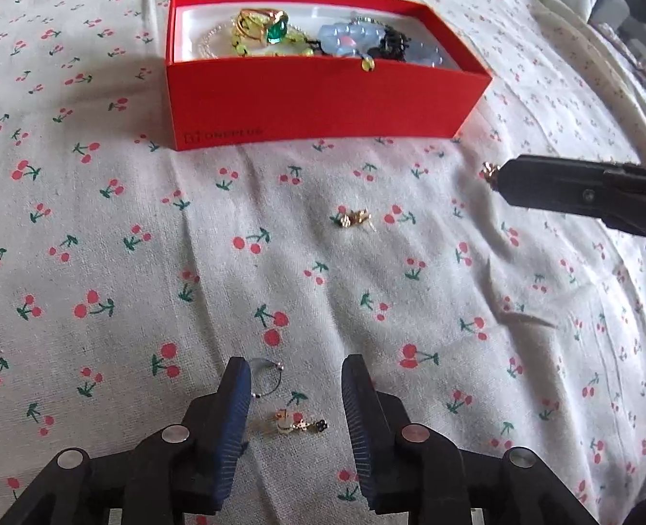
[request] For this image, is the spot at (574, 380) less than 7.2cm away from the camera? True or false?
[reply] false
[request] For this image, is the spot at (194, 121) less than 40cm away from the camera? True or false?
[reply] true
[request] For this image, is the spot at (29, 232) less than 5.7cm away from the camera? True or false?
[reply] false
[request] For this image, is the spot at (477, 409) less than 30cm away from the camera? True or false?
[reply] true
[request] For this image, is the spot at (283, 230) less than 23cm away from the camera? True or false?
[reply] true
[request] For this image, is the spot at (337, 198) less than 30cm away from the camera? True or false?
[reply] true
